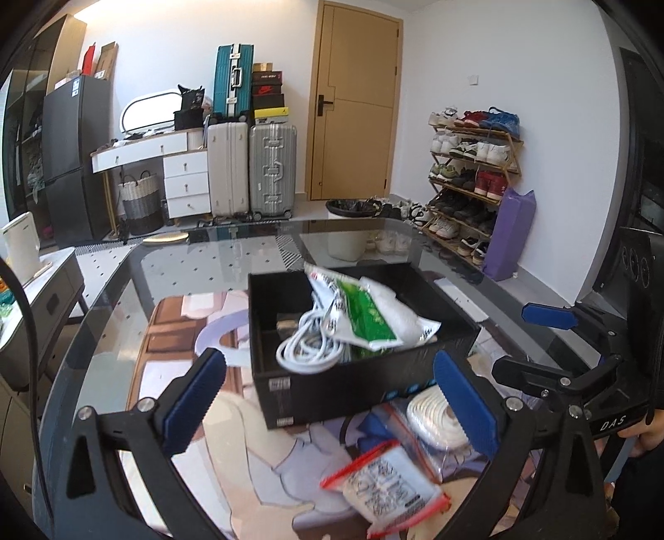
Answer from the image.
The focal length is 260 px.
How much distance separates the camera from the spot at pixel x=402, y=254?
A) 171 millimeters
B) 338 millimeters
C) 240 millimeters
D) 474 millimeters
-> D) 474 millimeters
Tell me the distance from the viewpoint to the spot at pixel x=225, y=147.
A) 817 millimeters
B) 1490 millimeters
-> B) 1490 millimeters
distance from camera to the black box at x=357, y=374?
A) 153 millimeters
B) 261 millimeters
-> A) 153 millimeters
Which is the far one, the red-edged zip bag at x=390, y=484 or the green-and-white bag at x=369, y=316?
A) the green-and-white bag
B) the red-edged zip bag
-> A) the green-and-white bag
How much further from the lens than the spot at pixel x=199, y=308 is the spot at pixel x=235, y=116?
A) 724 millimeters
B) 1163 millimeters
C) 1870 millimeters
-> B) 1163 millimeters
